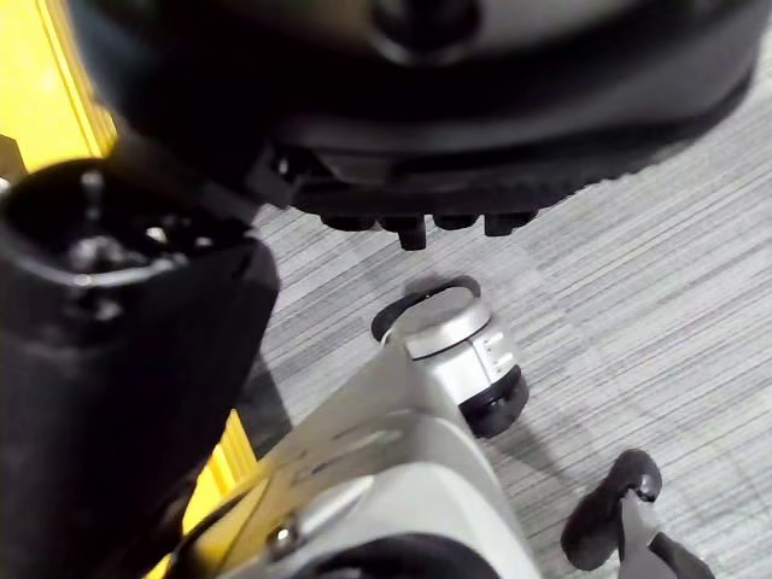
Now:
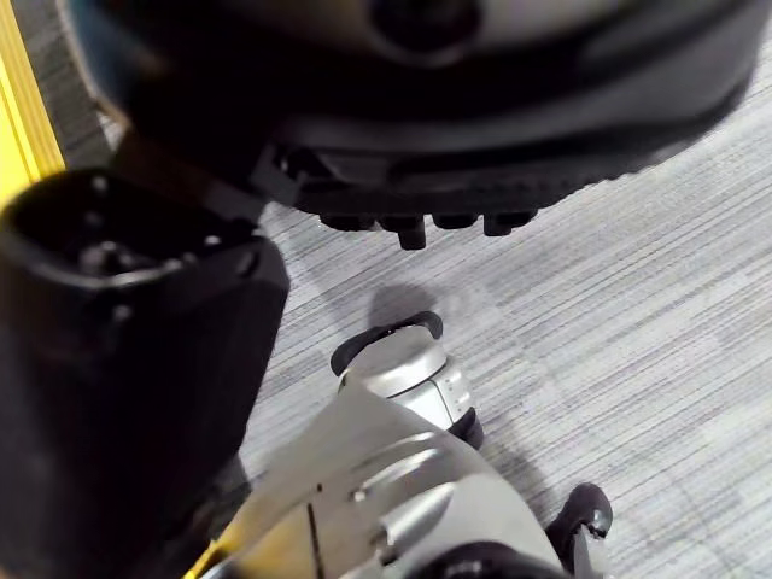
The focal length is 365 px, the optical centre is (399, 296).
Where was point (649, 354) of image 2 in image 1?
[704, 315]
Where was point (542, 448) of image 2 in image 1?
[587, 412]
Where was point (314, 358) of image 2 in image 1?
[355, 324]
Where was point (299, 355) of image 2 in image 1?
[341, 321]
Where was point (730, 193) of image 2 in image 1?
out of view
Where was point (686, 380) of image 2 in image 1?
[746, 343]
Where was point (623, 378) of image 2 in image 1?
[674, 341]
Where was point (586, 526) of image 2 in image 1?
[634, 490]
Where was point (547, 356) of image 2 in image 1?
[590, 319]
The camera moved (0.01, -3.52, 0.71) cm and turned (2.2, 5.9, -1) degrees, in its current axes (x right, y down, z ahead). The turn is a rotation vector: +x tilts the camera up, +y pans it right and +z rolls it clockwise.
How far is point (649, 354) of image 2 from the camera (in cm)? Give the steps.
Match in image 1: (704, 315)
Lens distortion: small
Corrected for the turn = (704, 315) rotated by (-2.2, -5.9, 1) degrees = (645, 332)
Parallax in y = 332 - 354 = -22 px
Pixels from centre = 332 - 296 = 36 px
Depth = (focal length * move down - pixels from centre * move ahead) / parallax = (365 * (-3.52) - 36 * 0.71) / (-22) = (-1284.8 - 25.56) / (-22) = -1310.36 / (-22) = 59.6 cm
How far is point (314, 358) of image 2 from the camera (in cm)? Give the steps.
Match in image 1: (355, 324)
Lens distortion: small
Corrected for the turn = (355, 324) rotated by (-2.2, -5.9, 1) degrees = (315, 338)
Parallax in y = 338 - 358 = -20 px
Pixels from centre = 338 - 296 = 42 px
Depth = (focal length * move down - pixels from centre * move ahead) / parallax = (365 * (-3.52) - 42 * 0.71) / (-20) = (-1284.8 - 29.82) / (-20) = -1314.62 / (-20) = 65.7 cm
